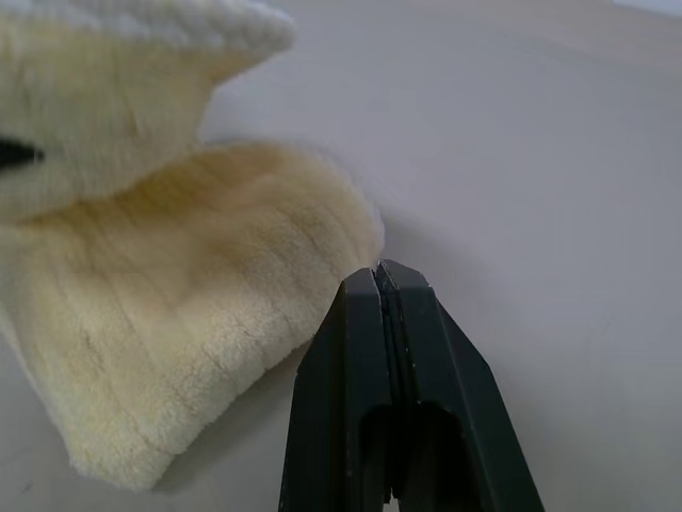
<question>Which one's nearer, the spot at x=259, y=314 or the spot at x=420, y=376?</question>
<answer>The spot at x=420, y=376 is closest.</answer>
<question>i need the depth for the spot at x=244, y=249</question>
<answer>That's 0.116 m.</answer>
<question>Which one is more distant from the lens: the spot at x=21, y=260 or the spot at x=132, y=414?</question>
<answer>The spot at x=21, y=260 is further.</answer>
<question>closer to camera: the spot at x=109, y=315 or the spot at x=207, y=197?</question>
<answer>The spot at x=109, y=315.</answer>
